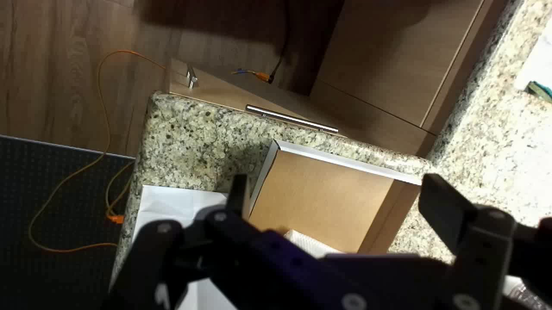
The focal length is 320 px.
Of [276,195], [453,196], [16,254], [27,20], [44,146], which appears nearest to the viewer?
[453,196]

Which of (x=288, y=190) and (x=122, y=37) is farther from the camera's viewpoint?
(x=122, y=37)

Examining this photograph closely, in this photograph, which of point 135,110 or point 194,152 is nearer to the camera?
point 194,152

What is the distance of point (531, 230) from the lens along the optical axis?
11.6 centimetres

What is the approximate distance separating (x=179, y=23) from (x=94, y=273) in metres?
1.19

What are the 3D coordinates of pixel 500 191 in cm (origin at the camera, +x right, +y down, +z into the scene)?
(54.4, 8.9, 77.6)

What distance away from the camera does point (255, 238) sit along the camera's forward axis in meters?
0.10

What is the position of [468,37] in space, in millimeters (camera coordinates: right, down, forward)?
(401, -251, 669)

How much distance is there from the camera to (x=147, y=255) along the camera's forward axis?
93mm

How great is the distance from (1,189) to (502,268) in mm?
1604

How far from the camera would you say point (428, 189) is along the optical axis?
15.2 cm

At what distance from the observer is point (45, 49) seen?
105.2cm

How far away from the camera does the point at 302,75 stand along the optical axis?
1364 mm

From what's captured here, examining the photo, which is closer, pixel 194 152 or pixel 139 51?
pixel 194 152

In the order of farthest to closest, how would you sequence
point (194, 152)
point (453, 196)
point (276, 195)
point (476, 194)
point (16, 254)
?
1. point (16, 254)
2. point (476, 194)
3. point (276, 195)
4. point (194, 152)
5. point (453, 196)

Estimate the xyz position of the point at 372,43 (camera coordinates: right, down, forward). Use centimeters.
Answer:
(29.8, -35.5, 100.2)

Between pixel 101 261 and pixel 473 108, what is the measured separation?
1.58 m

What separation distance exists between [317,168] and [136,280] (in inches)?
19.68

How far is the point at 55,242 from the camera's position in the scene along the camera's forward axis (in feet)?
4.53

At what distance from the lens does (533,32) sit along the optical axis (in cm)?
60.8

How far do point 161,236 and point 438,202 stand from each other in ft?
0.39

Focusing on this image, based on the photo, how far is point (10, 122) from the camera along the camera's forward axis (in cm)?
110.8

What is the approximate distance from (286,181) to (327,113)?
0.55 m
